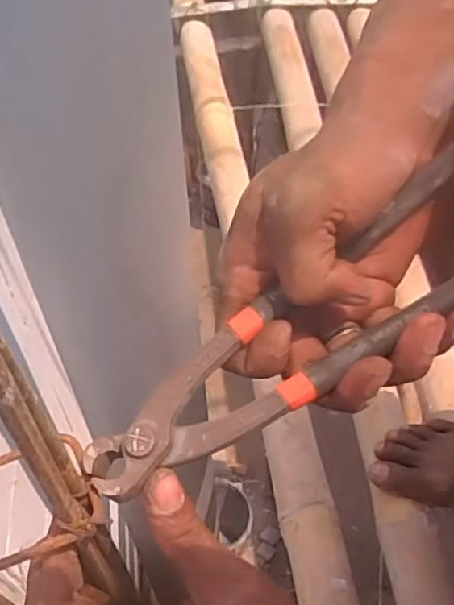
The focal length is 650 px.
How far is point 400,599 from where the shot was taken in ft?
1.862

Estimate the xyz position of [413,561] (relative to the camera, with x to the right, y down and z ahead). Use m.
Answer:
(0.173, 0.243, 0.583)

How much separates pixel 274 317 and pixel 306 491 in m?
0.406

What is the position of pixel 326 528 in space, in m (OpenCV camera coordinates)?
(0.098, 0.223, 0.617)

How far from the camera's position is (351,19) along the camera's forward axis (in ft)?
3.886

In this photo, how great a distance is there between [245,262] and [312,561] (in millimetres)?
419

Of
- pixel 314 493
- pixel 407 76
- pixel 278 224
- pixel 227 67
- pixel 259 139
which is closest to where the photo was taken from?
pixel 278 224

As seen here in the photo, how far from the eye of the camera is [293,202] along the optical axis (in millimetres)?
263

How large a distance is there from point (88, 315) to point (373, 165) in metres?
0.513

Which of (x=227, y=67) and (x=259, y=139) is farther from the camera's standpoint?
(x=227, y=67)

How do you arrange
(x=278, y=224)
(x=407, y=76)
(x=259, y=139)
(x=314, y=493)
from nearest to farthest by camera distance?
(x=278, y=224)
(x=407, y=76)
(x=314, y=493)
(x=259, y=139)

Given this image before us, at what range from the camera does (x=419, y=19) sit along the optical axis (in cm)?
31.1

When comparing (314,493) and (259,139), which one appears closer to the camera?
(314,493)

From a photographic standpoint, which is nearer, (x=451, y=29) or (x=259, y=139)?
(x=451, y=29)

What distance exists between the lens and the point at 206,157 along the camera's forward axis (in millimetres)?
971

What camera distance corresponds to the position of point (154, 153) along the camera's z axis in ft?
2.248

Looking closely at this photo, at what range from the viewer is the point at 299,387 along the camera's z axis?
0.905 ft

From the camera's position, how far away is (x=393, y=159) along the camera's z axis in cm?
27.7

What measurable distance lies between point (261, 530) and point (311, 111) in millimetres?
635

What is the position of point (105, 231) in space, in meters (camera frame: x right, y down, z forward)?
(-0.127, -0.070, 0.682)

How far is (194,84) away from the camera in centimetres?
108.9

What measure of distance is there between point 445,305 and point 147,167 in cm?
46.3

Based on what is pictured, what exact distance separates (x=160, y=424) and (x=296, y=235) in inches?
3.81
